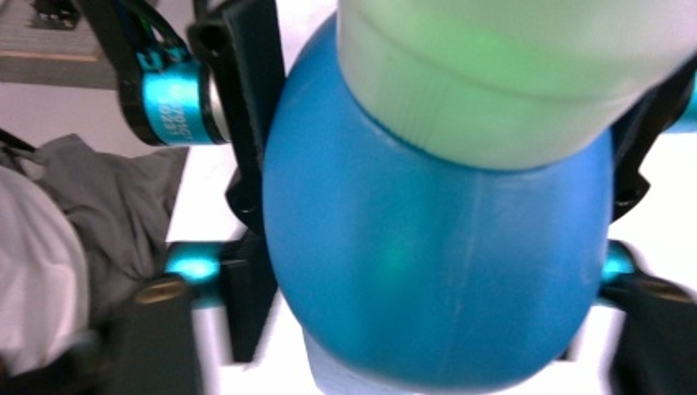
Which one is closer to the lens, the point at 129,209 or the point at 64,325, in this image? Reply in plain English.
The point at 64,325 is nearer.

Where along the depth axis is the point at 51,185, counting from the camera? Reply in plain English.
31.7 cm.

what is distance of the point at 344,242 to the camera
Reply in plain English.
Approximately 4.9 cm.

How far away from the viewer does the point at 96,252 sit? Reply in plain English.
About 32.5 cm from the camera.

I'd like to know which is nearer the camera: the point at 48,22 or the point at 669,274. Reply in plain English.
I'd say the point at 669,274.

